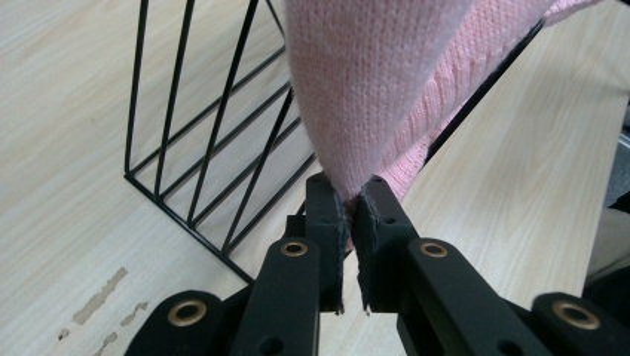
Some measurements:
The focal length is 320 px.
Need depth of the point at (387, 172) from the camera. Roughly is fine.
Its depth is about 0.13 m.
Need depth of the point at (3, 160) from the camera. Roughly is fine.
Its depth is about 0.23 m.
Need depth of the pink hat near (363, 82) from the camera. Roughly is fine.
Its depth is about 0.08 m.
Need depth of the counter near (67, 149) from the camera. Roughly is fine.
Its depth is about 0.24 m.
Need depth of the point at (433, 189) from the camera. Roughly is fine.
Its depth is about 0.28 m.
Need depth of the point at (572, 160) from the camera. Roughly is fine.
Its depth is about 0.32 m.
